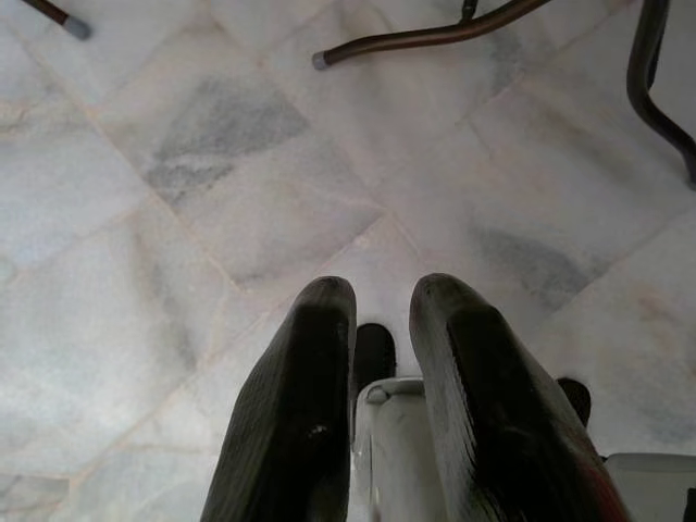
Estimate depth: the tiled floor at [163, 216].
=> 66 cm
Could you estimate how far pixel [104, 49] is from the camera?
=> 69 cm
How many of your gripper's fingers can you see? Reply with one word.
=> Two
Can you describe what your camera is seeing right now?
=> I'm looking down at a pale, marble-like tiled floor with grey and brownish patches. My two dark gripper fingers reach in from the bottom, with a whitish object behind them. Brown, tube-like furniture legs are visible along the top and right.
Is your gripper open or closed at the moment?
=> Open
